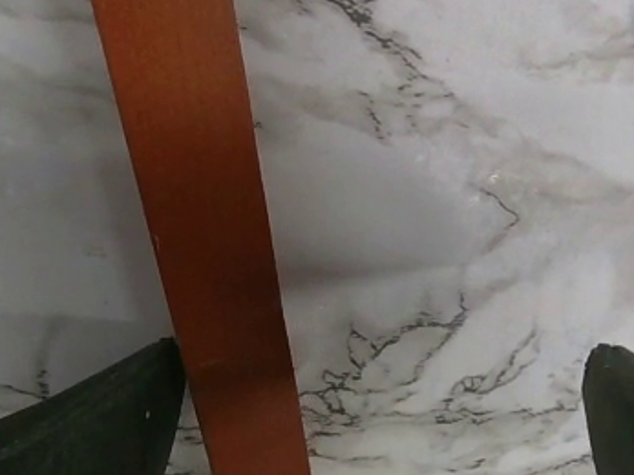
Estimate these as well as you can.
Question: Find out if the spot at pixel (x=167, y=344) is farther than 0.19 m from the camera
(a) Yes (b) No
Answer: (b) No

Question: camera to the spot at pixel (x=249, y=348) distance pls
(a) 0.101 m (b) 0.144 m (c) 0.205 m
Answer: (b) 0.144 m

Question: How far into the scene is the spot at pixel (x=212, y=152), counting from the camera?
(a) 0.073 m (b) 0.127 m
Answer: (b) 0.127 m

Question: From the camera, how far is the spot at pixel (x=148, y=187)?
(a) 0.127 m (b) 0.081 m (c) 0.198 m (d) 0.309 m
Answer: (a) 0.127 m

